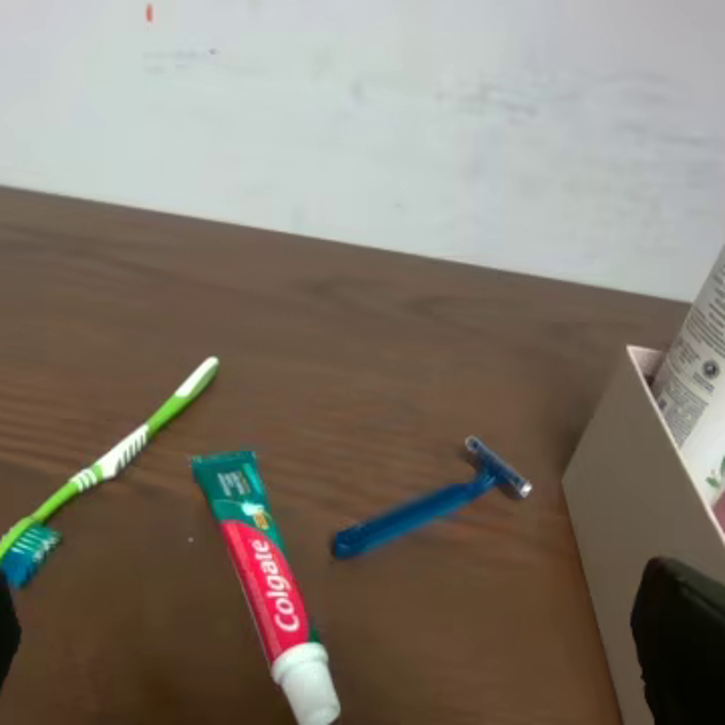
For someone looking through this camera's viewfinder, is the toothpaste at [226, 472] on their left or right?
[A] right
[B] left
[B]
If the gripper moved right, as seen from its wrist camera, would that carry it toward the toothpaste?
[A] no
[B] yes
[A]
